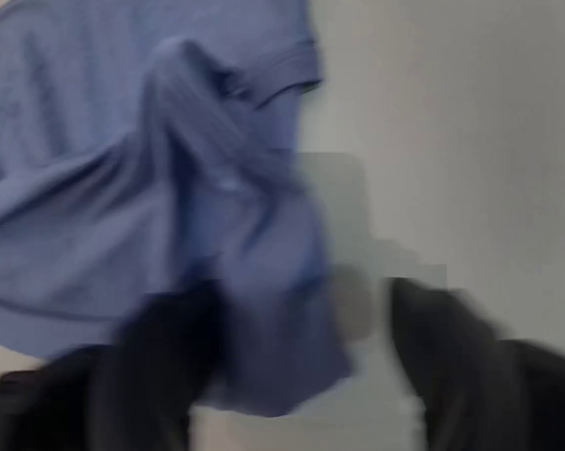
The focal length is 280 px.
1. Is the point at (429, 188) located more distant from the camera compared to the point at (117, 265)?
No
2. What distance is the point at (113, 291) from the camera at?
~17.7 centimetres
3. Please report the distance between the lens and the point at (427, 11).
~12.6 centimetres
4. Report the depth value at the point at (356, 282).
~12.1 centimetres
5. At what distance from the camera does the point at (464, 7) appear?
~12.5 centimetres
6. What is the distance between the camera and the point at (391, 100)?
~12.4 centimetres
